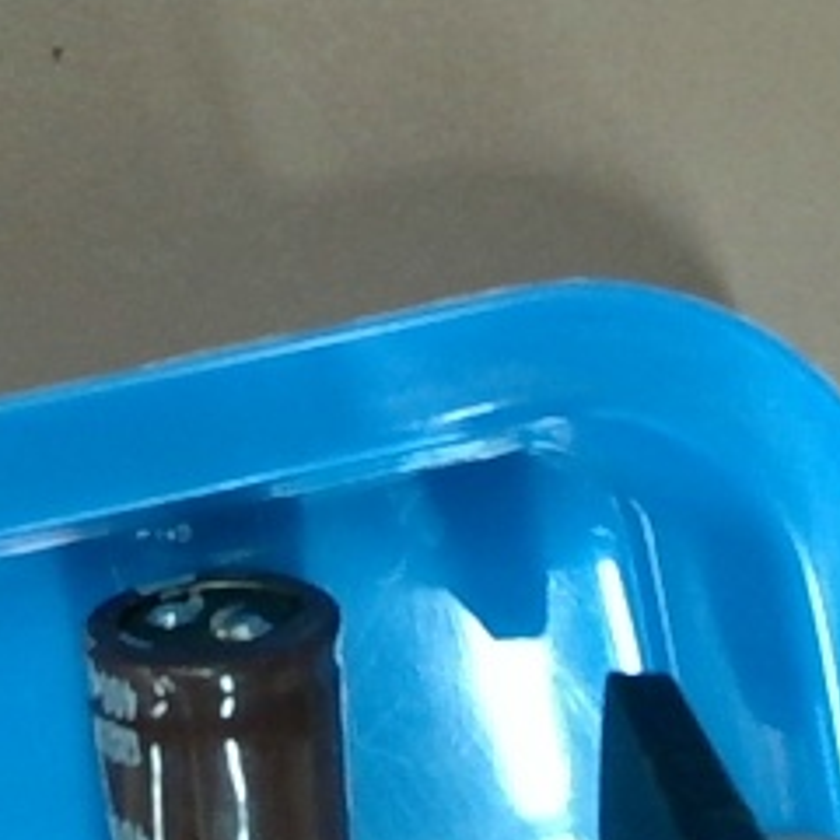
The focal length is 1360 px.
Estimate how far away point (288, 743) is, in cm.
14.6
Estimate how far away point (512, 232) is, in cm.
17.0
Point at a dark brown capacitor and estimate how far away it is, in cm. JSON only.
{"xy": [225, 834], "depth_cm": 14.6}
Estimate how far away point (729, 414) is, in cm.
14.0
